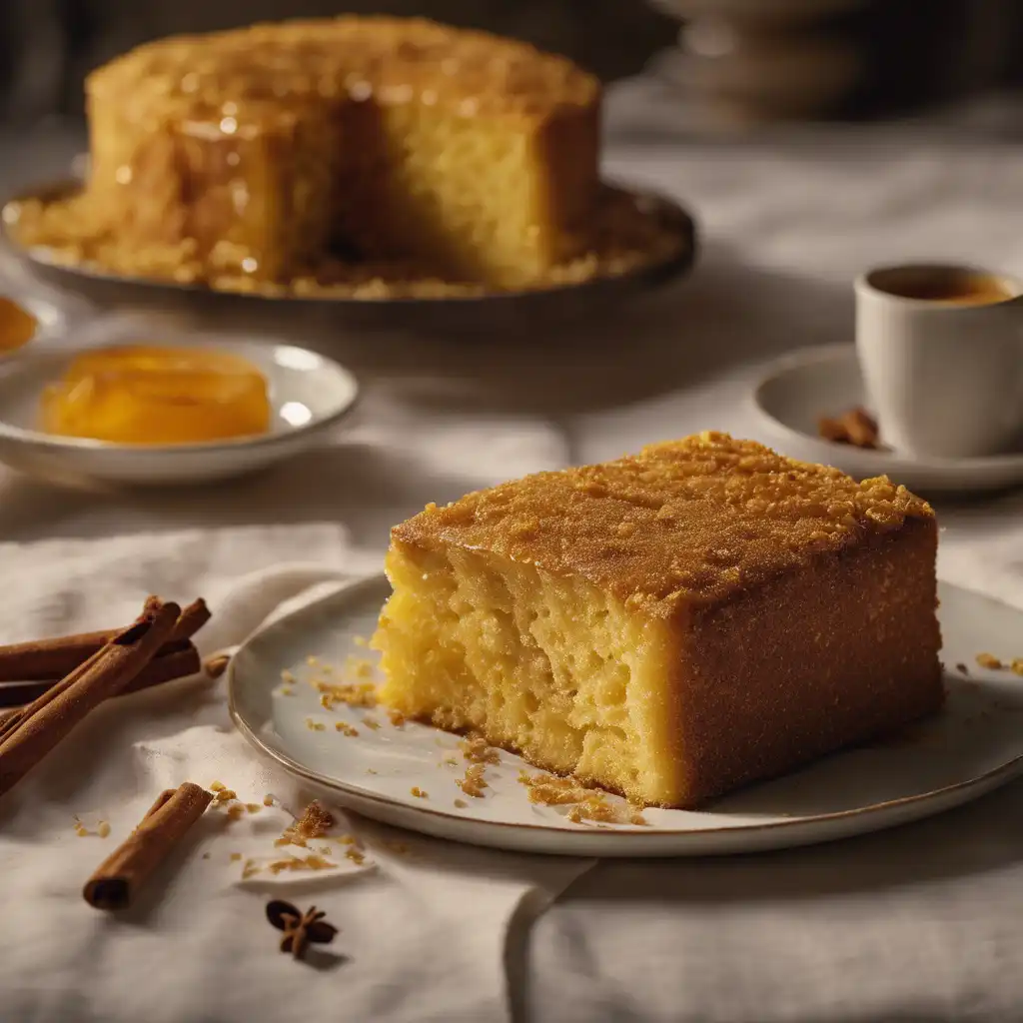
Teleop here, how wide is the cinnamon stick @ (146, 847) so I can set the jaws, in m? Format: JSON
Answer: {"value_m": 0.009}
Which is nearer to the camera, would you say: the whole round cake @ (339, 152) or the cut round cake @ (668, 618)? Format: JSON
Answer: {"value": "cut round cake"}
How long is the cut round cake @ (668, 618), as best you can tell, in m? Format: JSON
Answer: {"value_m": 0.131}
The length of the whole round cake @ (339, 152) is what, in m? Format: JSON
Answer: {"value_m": 0.192}
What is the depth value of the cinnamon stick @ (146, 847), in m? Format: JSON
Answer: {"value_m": 0.574}
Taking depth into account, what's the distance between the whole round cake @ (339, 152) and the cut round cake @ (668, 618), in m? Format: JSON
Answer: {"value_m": 0.478}
